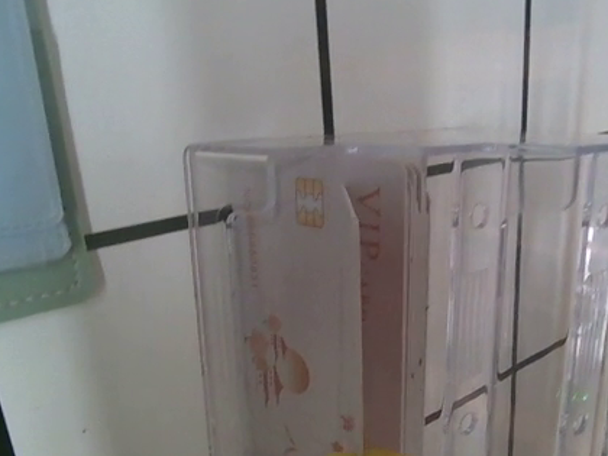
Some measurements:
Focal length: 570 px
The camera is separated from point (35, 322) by 5 inches.
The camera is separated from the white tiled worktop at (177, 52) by 6 inches.
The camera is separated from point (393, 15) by 7 inches.
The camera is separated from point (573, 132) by 10 inches.
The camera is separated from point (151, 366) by 6 inches.
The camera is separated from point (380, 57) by 7 inches.
